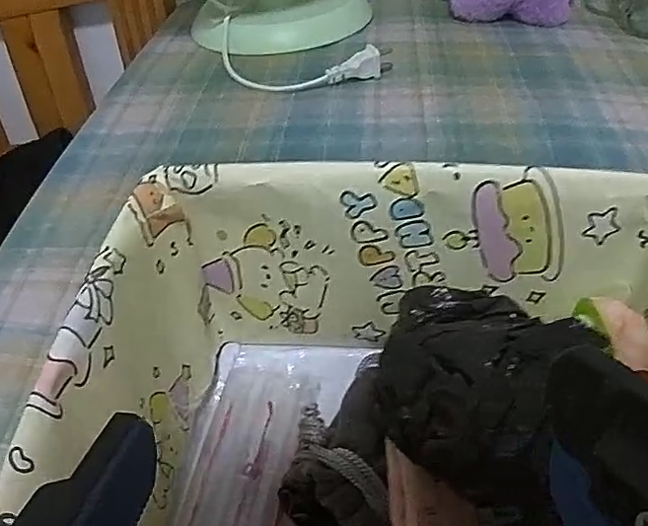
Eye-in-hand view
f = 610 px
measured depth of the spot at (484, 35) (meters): 0.510
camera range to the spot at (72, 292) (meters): 0.309
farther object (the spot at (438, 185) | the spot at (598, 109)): spot at (598, 109)
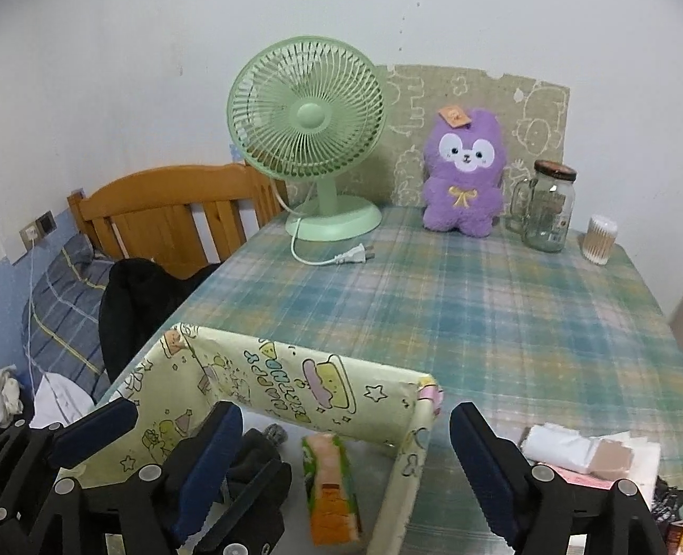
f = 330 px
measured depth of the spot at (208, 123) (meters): 0.648
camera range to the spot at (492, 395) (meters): 0.259
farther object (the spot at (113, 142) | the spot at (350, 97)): spot at (113, 142)
